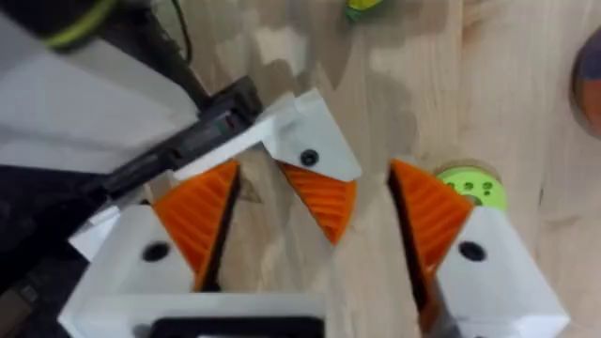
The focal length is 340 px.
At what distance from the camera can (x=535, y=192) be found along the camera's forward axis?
38.7 cm

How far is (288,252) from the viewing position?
43.6cm

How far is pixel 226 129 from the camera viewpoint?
0.568ft

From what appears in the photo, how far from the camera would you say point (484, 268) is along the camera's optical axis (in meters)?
0.109

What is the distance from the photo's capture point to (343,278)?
448 millimetres

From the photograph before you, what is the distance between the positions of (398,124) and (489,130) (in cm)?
9.6

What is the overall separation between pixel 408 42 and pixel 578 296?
1.300 ft

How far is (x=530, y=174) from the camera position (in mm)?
379

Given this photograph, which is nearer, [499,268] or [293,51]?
[499,268]

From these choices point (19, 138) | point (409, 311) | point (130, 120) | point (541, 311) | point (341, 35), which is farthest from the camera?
point (409, 311)

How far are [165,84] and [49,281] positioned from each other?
1.941 m

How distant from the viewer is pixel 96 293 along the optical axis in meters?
0.100

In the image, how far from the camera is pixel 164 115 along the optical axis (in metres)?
0.153

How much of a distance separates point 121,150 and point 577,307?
56.1 cm

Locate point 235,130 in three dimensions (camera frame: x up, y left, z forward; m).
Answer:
(0.017, 0.035, 0.174)

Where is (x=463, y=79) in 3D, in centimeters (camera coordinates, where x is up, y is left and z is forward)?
(8.5, -15.9, 34.4)

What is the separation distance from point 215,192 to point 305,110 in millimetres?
67

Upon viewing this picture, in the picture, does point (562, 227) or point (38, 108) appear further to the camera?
point (562, 227)

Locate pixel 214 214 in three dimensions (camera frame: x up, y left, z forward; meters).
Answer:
(-0.020, 0.036, 0.138)

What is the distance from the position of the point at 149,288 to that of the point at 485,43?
35.2 centimetres

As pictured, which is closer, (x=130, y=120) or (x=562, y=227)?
(x=130, y=120)

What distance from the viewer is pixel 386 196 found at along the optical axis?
1.307 ft

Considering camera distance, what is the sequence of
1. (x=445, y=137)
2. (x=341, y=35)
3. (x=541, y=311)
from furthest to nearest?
(x=445, y=137) → (x=341, y=35) → (x=541, y=311)
